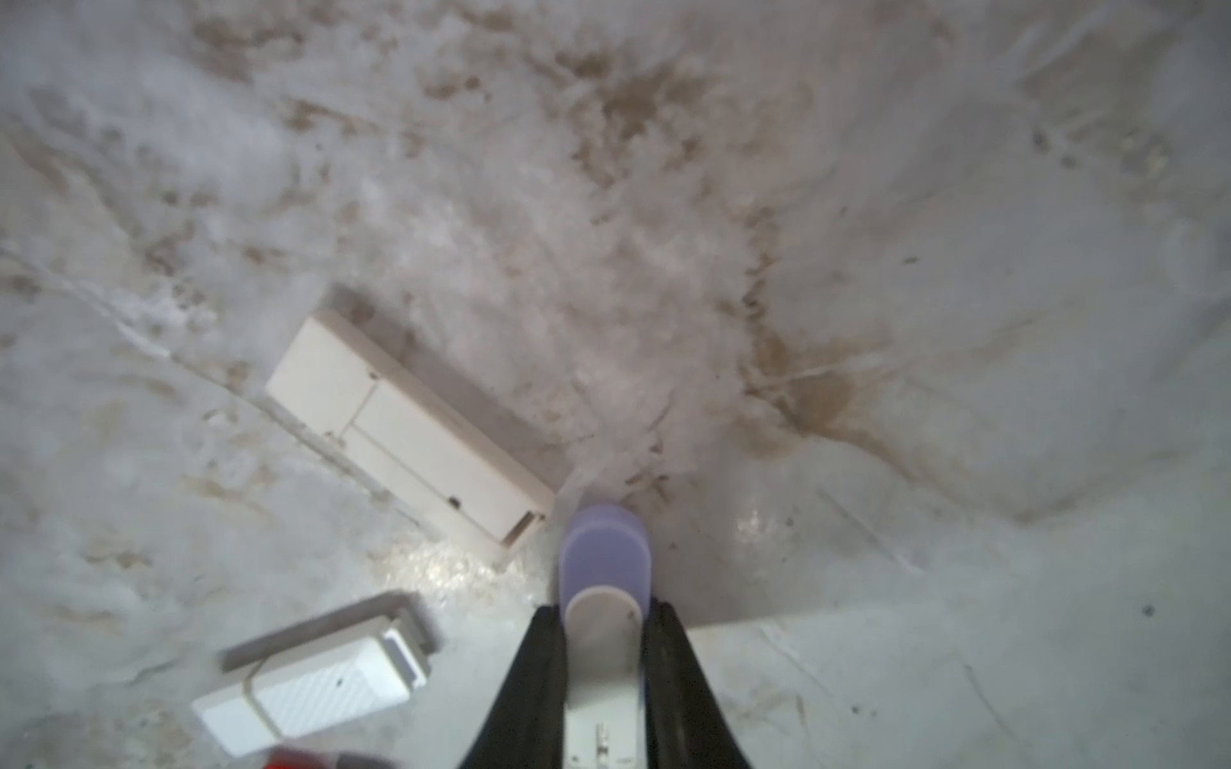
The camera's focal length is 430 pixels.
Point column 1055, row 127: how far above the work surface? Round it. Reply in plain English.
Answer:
Its height is 0 cm.
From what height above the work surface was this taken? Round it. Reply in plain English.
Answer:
The camera is at 8 cm.
